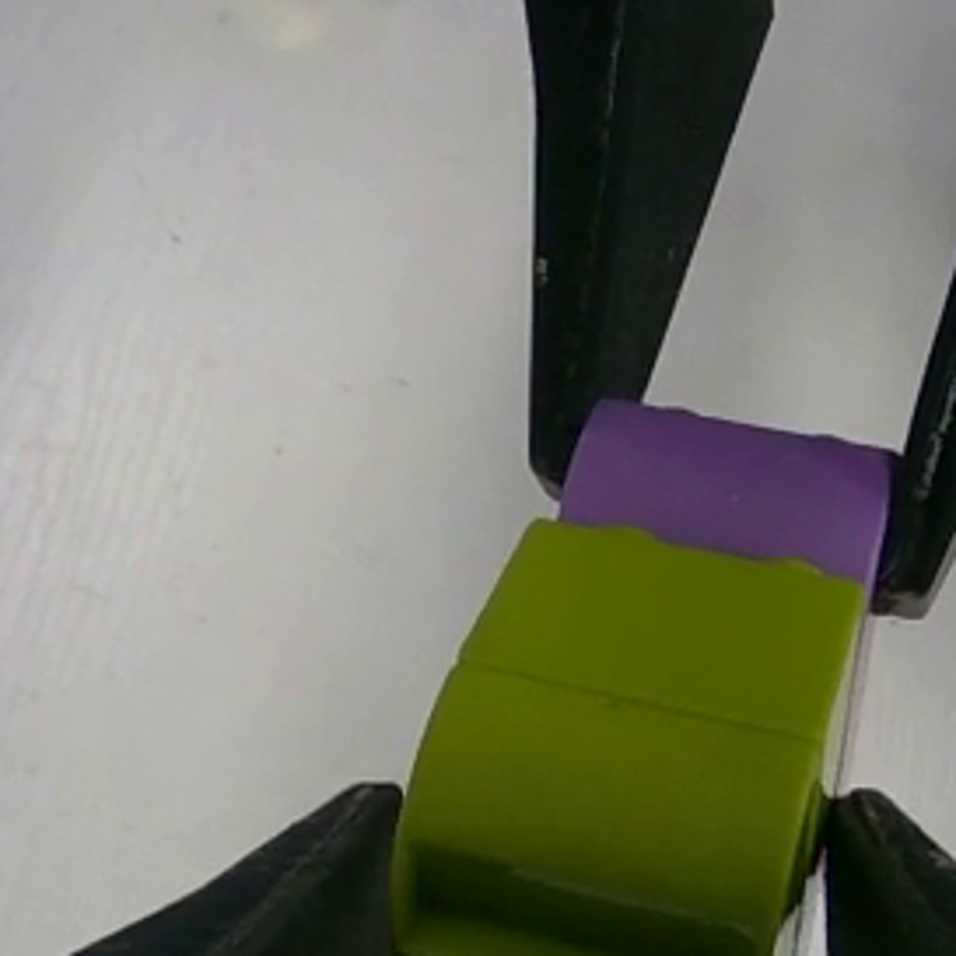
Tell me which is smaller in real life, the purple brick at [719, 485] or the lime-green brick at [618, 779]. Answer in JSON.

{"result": "purple brick"}

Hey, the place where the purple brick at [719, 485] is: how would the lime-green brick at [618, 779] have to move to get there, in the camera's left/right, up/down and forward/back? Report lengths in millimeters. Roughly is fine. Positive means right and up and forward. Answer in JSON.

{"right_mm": 9, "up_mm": 26, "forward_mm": 23}

